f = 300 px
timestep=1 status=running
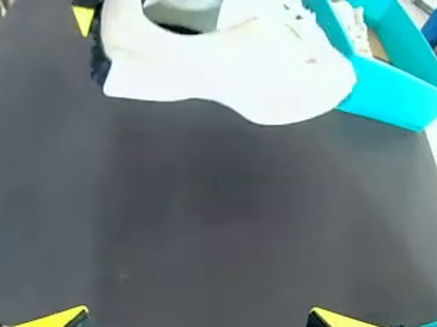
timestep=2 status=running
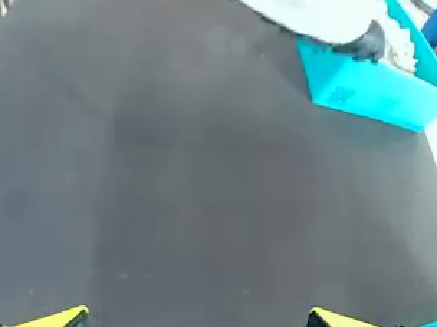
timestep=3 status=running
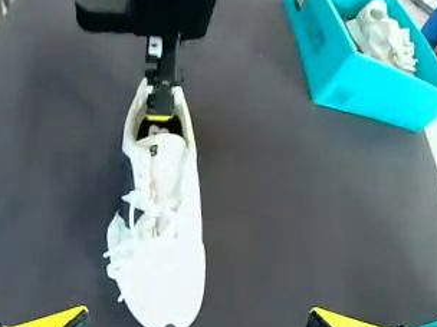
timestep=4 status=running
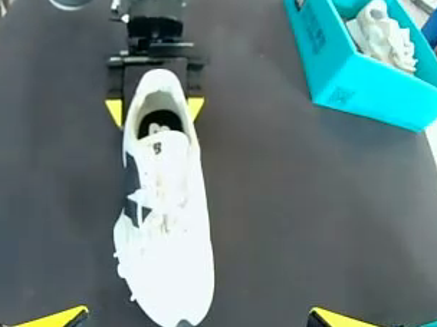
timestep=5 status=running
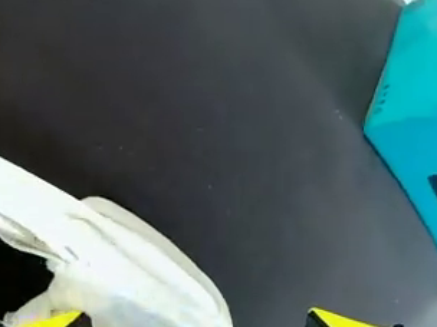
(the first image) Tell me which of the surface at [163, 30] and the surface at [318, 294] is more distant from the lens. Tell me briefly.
My answer is the surface at [318, 294].
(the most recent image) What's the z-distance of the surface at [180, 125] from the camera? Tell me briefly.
I'd say 8.3 inches.
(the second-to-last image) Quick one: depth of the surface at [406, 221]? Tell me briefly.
The surface at [406, 221] sits about 18.5 inches away.
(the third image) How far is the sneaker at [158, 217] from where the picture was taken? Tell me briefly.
It's roughly 11.3 inches from the lens.
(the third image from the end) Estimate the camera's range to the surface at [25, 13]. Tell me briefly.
The depth is 19.7 inches.
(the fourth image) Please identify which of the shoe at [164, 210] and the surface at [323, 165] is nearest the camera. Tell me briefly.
The shoe at [164, 210] is nearer the lens.
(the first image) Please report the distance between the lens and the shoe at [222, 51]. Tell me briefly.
9.4 inches, roughly.
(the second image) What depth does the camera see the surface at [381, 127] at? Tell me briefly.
About 22.0 inches.
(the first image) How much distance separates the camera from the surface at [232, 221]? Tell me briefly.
Somewhere near 15.5 inches.
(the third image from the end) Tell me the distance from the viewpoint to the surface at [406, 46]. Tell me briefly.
22.3 inches or so.
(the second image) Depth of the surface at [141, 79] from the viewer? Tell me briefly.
About 18.4 inches.
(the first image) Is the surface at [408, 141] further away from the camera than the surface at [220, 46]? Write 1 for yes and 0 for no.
1
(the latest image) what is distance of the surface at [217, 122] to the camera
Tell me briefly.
Estimated at 8.7 inches.
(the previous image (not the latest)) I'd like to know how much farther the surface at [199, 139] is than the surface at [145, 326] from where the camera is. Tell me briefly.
5.2 inches.
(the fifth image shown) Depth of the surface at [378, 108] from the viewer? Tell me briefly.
I'd say 11.1 inches.
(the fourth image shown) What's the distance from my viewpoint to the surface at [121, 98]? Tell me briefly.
14.6 inches, roughly.
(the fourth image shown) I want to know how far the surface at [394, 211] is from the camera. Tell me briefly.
The camera is 18.6 inches from the surface at [394, 211].
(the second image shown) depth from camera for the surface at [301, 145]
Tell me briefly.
Roughly 18.8 inches from the viewpoint.
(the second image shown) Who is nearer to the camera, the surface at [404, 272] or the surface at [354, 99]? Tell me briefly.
The surface at [404, 272] is closer to the camera.
